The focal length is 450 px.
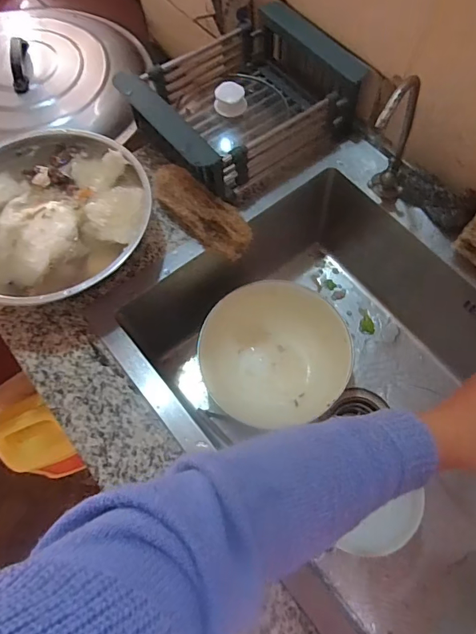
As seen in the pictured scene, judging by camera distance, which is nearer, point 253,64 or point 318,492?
point 318,492

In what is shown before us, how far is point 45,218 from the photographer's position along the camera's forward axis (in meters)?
0.50

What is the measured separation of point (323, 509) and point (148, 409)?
10.68 inches

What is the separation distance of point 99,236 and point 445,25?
16.54 inches

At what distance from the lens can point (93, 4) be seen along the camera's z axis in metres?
0.98

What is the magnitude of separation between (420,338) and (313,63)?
420mm

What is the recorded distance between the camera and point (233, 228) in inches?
20.72

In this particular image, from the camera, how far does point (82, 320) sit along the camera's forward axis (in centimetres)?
52.4

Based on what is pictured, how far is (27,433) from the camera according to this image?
83.5cm

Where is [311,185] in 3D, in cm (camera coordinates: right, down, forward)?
(10.9, -19.4, 64.9)

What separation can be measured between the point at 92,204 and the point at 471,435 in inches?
17.20

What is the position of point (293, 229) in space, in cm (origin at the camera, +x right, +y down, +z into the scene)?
(8.7, -13.7, 69.2)

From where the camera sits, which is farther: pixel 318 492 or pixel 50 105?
pixel 50 105

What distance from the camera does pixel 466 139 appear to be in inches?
19.41

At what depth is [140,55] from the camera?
0.82 metres

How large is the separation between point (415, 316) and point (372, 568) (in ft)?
1.14

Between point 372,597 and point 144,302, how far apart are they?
0.45m

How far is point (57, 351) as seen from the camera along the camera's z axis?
20.07 inches

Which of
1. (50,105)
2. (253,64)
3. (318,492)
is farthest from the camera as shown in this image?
(50,105)

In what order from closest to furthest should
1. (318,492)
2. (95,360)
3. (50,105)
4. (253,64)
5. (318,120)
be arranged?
(318,492) < (95,360) < (318,120) < (253,64) < (50,105)

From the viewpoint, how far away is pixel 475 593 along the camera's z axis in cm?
53.2

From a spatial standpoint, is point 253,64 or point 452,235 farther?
point 253,64

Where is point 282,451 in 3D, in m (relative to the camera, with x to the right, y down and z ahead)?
(0.026, 0.075, 0.253)
